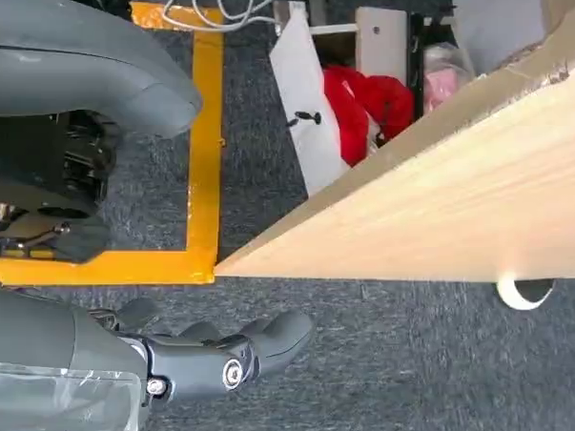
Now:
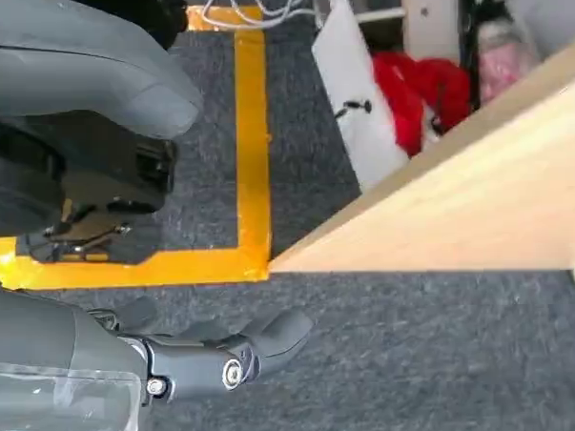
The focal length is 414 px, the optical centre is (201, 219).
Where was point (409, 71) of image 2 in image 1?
[358, 86]
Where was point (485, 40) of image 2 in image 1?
[431, 62]
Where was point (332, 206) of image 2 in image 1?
[280, 213]
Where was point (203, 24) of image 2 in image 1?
[163, 23]
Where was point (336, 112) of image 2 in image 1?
[288, 120]
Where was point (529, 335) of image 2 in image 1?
[455, 342]
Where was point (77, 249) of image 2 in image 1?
[20, 245]
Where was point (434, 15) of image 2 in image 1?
[384, 34]
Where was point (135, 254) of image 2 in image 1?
[82, 252]
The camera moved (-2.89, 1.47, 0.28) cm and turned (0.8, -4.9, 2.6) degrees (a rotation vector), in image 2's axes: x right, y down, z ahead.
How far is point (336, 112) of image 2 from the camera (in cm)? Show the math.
In image 1: (288, 120)
Lens distortion: small
With the camera's turn undone = (288, 120) rotated by (-0.8, 4.9, -2.6) degrees = (321, 119)
Shift in x = 321 - 336 = -15 px
Pixels from centre = 321 - 201 = 120 px
Depth = (focal length · move right - pixels from centre · move ahead) / shift = (414 · (-2.89) - 120 · 0.28) / (-15) = (-1196.46 - 33.6) / (-15) = -1230.06 / (-15) = 82.0 cm
